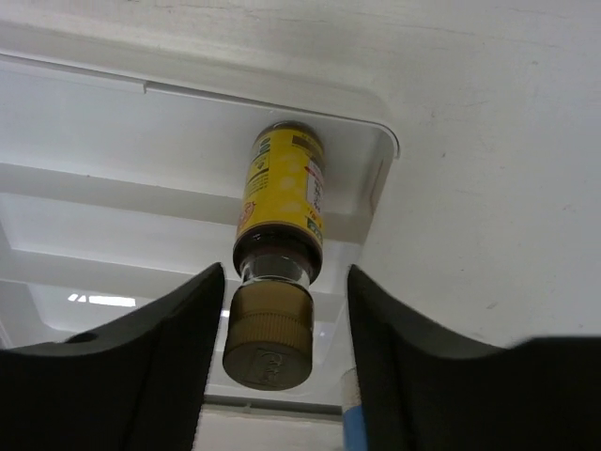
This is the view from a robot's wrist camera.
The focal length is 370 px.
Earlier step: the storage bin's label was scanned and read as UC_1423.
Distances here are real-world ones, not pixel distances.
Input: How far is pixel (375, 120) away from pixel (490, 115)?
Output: I get 3.5 inches.
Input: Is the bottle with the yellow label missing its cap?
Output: No, the bottle has its cap on.
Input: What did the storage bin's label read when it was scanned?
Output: The storage bin's label read UC_1423.
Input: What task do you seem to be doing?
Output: Picking up or placing a bottle
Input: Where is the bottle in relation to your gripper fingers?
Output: Its capped end is between them
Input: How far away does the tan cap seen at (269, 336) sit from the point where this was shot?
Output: Depth: 4.1 inches.
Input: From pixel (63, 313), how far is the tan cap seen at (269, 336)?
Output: It's about 12.4 inches.
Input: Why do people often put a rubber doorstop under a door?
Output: It keeps the door from swinging shut.
